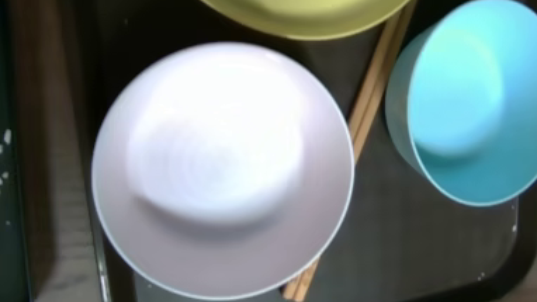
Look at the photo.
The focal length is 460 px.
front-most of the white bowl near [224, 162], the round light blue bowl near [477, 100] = The white bowl.
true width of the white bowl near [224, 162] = 11.9 cm.
